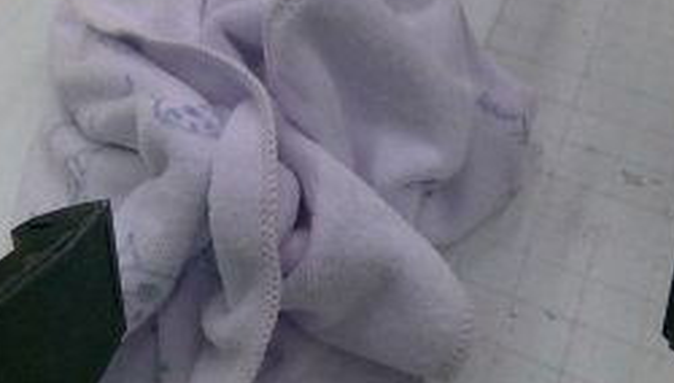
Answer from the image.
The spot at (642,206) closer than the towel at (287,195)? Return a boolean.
False
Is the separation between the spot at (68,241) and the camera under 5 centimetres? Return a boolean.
False
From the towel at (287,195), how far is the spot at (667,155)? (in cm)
Roughly 17.9 centimetres in a straight line.
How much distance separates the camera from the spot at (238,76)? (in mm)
I'd say 176 millimetres.
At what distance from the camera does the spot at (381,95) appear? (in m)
Depth: 0.185 metres.
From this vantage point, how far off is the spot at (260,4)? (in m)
The camera is 0.199 metres from the spot at (260,4).
